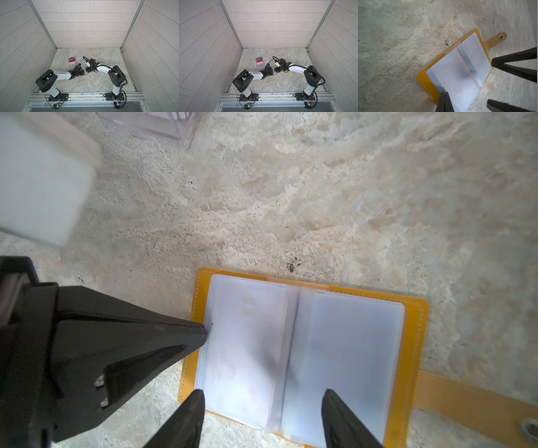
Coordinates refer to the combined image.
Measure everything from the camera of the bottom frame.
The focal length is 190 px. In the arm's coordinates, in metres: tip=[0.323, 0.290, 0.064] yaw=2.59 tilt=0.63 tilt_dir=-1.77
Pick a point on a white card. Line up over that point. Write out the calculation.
White card: at (241, 344)
Where the gripper would land: (271, 376)
Offset right in the picture ≈ -0.021 m
Offset up in the picture ≈ 0.020 m
Picture right, in the arm's axes = (cos(yaw), sin(yaw)) = (cos(2.59), sin(2.59)) = (-0.852, 0.524)
Picture up, in the arm's axes = (-sin(yaw), cos(yaw)) = (-0.524, -0.852)
Move = offset right × picture right + offset up × picture up = -0.021 × (-0.852, 0.524) + 0.020 × (-0.524, -0.852) = (0.007, -0.028) m
New position = tip + move = (0.323, 0.290) + (0.007, -0.028) = (0.330, 0.262) m
Length of the move = √(0.007² + (-0.028)²) = 0.029 m
Lined up to begin with (within 0.02 m)? 0.029 ≥ 0.02, so no
